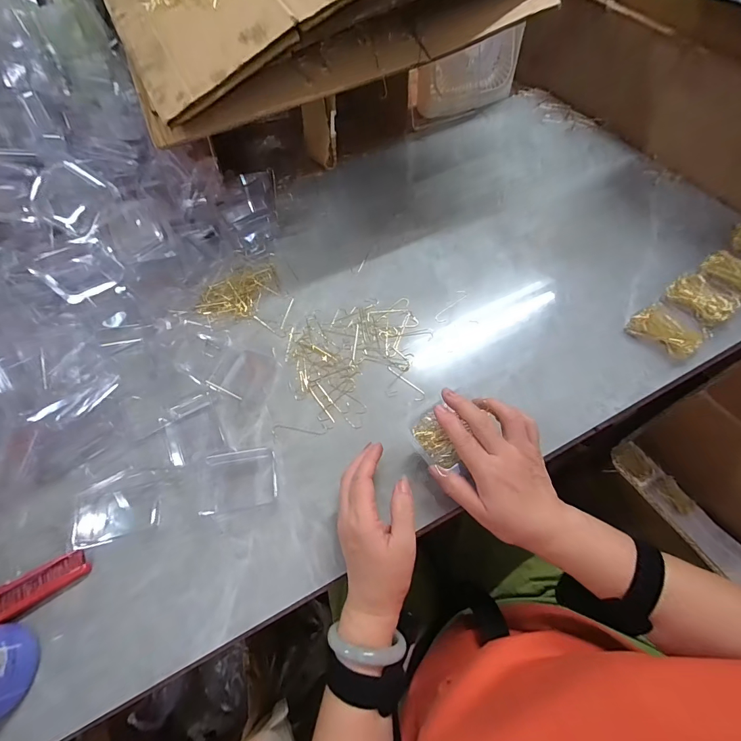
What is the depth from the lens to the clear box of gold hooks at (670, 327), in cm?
45.1
